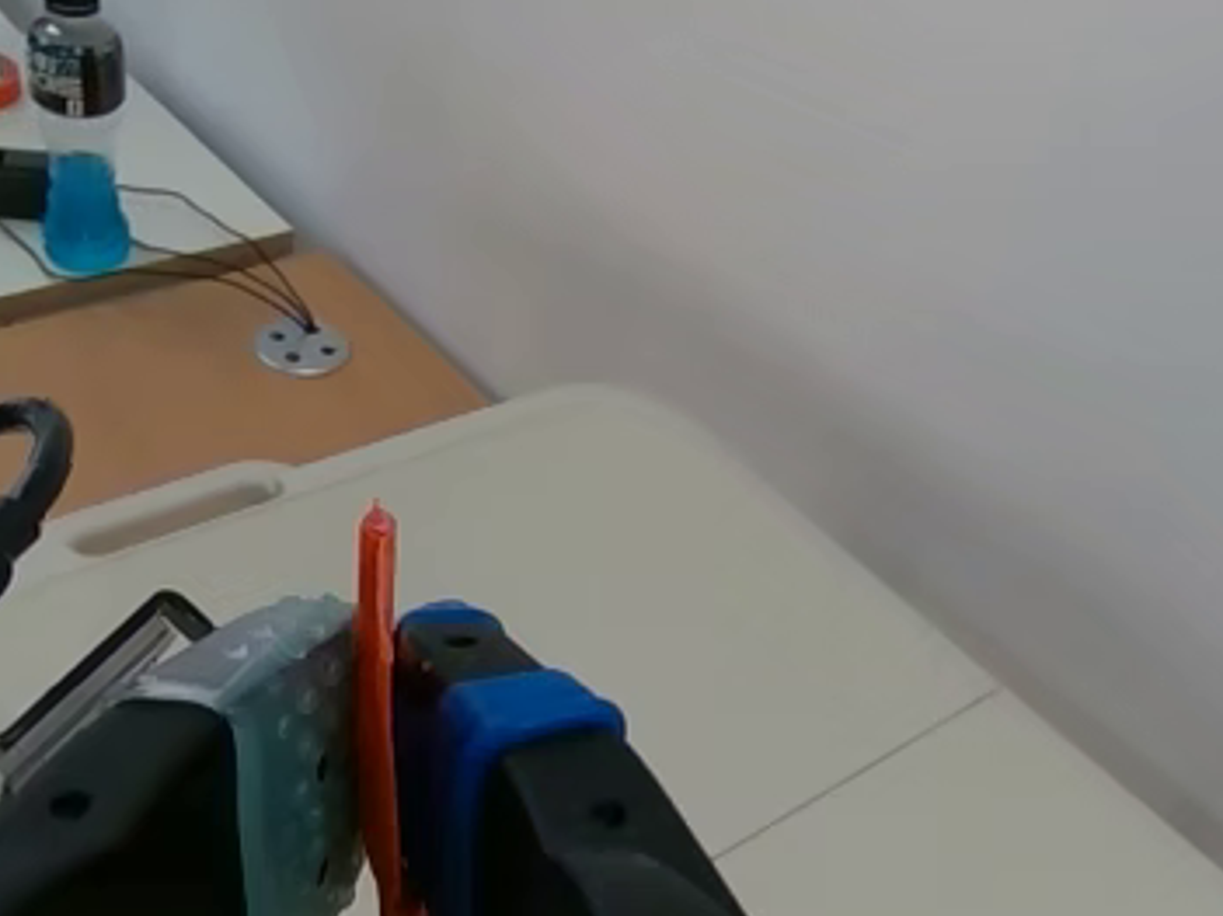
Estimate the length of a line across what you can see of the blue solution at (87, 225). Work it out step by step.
True span ≈ 9.3 cm
Edges: (87, 154), (87, 273)
Apparent span = 273 - 154 = 119 px
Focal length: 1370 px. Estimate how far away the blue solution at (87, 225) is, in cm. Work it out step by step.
Distance from the camera = focal length × true span / apparent span = 1370 × 9.3 / 119 = 107.1 cm
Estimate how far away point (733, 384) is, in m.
0.876
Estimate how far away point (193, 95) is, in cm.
130.5
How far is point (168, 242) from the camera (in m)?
1.159
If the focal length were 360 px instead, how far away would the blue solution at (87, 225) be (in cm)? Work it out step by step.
Distance from the camera = focal length × true span / apparent span = 360 × 9.3 / 119 = 28.1 cm
